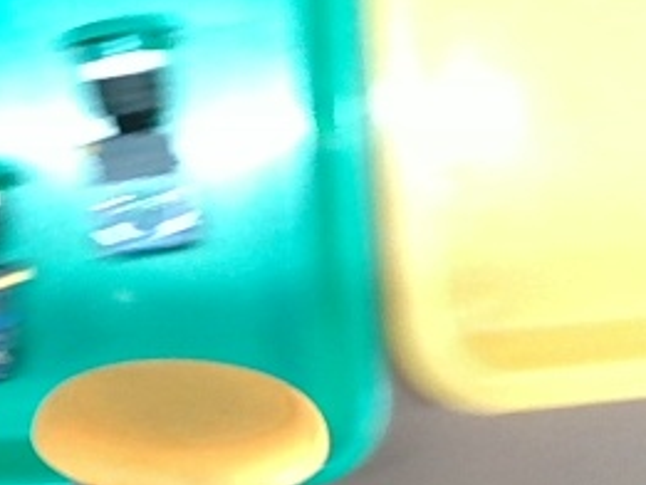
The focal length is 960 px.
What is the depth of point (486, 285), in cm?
36.2
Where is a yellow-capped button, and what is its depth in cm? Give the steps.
Pixel: (181, 444)
Edges: (35, 444), (327, 444)
Size in pixels = 327 - 35 = 292 px
Real size ≈ 4.1 cm
Depth = focal length · real size / size in pixels = 960 · 4.1 / 292 = 13.5 cm
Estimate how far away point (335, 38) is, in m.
0.332
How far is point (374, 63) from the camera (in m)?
0.326
